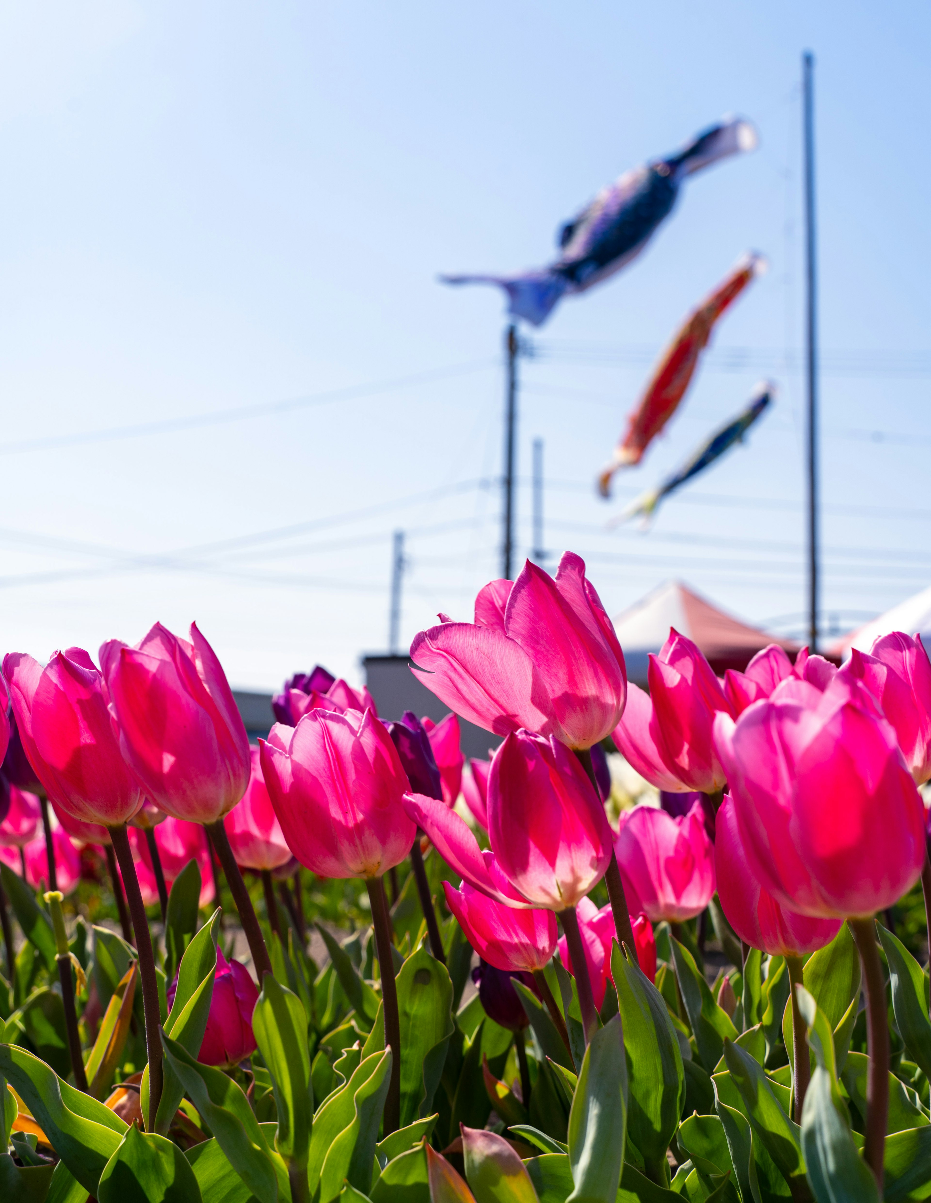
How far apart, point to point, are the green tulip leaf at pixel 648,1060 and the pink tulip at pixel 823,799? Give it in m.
0.160 m.

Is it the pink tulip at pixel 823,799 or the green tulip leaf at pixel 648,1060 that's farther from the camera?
The green tulip leaf.

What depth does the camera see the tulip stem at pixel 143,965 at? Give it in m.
0.523 m.

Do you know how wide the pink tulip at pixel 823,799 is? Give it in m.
0.052 m.

